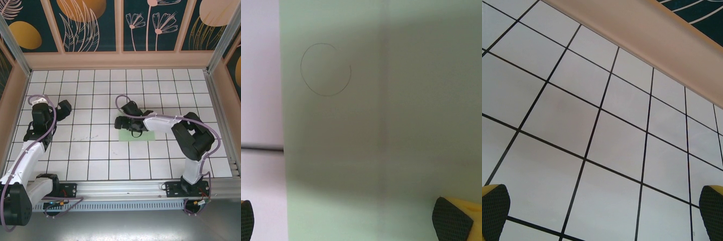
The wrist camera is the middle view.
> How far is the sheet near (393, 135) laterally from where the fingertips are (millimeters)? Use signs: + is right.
+23
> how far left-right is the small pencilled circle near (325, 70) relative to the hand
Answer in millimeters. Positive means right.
-9
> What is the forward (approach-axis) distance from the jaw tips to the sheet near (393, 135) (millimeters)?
19
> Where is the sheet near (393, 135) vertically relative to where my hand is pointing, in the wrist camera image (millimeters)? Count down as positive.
-27
